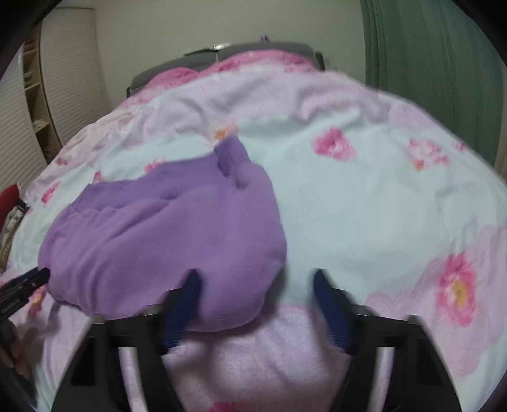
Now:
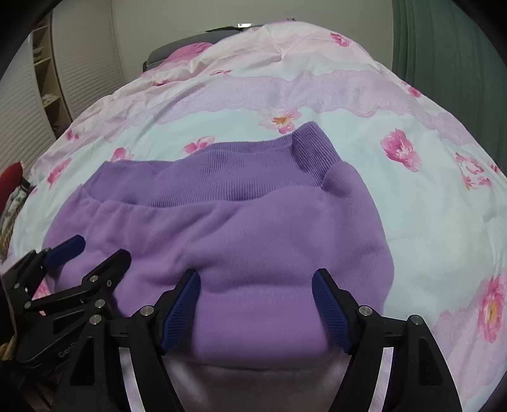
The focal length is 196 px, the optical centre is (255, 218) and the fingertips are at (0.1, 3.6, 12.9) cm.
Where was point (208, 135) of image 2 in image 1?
[161, 156]
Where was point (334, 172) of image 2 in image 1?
[239, 172]
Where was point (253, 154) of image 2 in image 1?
[189, 167]
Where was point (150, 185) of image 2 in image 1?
[117, 198]
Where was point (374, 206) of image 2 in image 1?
[274, 197]
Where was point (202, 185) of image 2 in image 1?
[149, 194]
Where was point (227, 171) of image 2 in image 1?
[169, 182]
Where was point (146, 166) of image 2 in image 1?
[116, 185]
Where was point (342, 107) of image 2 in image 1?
[282, 115]
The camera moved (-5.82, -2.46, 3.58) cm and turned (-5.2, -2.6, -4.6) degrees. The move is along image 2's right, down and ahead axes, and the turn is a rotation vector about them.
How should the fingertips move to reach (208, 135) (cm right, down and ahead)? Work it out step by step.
Match in image 1: (161, 156)
Lens distortion: too large to triangulate
Depth ≈ 20.8 cm
Right of the camera ≈ -5.5 cm
Down from the camera ≈ -9.6 cm
Offset = (right, down, depth) - fingertips = (-5.5, -9.6, 20.8) - (0.1, 3.6, 12.9) = (-5.6, -13.2, 7.9) cm
Would closing now pinch that exact spot? no
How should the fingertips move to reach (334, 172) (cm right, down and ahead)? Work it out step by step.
Match in image 1: (239, 172)
Lens distortion: small
With the camera's turn undone = (239, 172) rotated by (5.2, 2.6, 4.6) degrees = (252, 152)
Shift in x = 252 - 334 = -82 px
Pixels from centre = 252 - 255 = -3 px
Depth = (focal length × move right - pixels from centre × move ahead) / shift = (196 × (-5.82) - (-3) × 3.58) / (-82) = (-1140.72 - (-10.74)) / (-82) = -1129.98 / (-82) = 13.8 cm
Right of the camera ≈ 6.0 cm
Down from the camera ≈ -3.5 cm
Offset = (right, down, depth) - fingertips = (6.0, -3.5, 13.8) - (0.1, 3.6, 12.9) = (5.9, -7.1, 0.9) cm
Would closing now pinch that exact spot? no
